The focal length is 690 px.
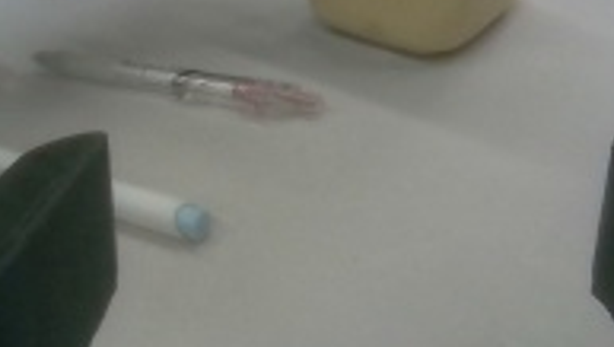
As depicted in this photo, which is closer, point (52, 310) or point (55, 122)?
point (52, 310)

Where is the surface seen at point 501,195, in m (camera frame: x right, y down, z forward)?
(0.064, 0.007, 0.233)

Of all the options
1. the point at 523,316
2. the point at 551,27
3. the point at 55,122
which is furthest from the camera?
the point at 551,27

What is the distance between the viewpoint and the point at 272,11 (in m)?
0.347

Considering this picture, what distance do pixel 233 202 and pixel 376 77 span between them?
0.297 feet

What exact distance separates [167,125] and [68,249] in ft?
0.665

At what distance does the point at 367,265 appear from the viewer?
8.44 inches

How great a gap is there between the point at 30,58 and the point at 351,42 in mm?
157

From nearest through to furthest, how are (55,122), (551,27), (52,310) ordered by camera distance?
(52,310)
(55,122)
(551,27)

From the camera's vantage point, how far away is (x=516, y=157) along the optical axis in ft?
0.809

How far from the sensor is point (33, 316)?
72 mm

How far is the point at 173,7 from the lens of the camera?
0.361 meters

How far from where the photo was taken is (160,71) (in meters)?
0.298

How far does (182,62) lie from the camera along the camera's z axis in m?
0.316

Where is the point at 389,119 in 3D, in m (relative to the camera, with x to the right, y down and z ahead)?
(0.032, -0.021, 0.270)

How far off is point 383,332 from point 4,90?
0.702ft

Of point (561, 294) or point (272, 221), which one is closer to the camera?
point (561, 294)

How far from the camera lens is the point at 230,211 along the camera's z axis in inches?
9.37

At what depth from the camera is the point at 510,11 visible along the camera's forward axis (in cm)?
32.5

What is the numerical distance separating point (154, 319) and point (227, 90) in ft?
0.364

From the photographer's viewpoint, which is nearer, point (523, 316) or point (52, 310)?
point (52, 310)

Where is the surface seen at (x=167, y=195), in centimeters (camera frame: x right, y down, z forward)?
(-4.7, 0.7, 23.1)

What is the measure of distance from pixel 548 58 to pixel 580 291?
126 millimetres
